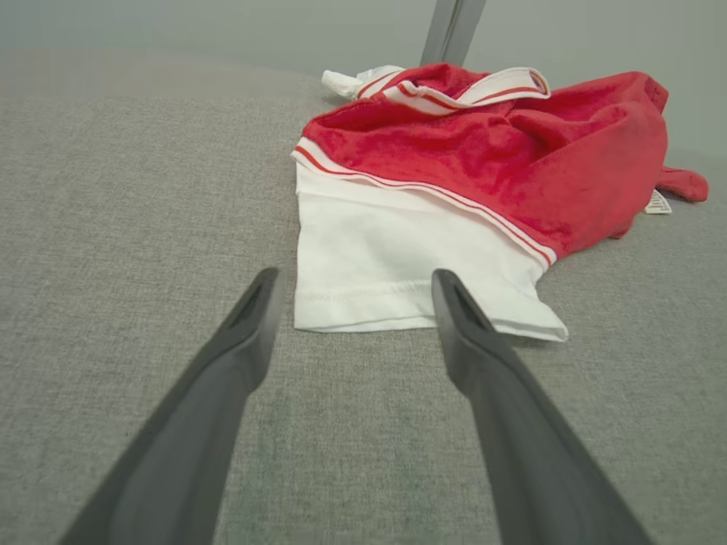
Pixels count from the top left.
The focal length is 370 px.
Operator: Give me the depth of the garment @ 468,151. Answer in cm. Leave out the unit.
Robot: 24.3
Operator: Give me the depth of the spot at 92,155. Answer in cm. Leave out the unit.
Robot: 20.6
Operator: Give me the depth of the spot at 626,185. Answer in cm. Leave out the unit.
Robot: 24.0
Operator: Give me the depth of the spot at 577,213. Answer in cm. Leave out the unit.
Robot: 21.5
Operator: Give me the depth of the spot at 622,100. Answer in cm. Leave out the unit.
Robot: 30.2
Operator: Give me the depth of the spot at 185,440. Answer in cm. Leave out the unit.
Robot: 6.0
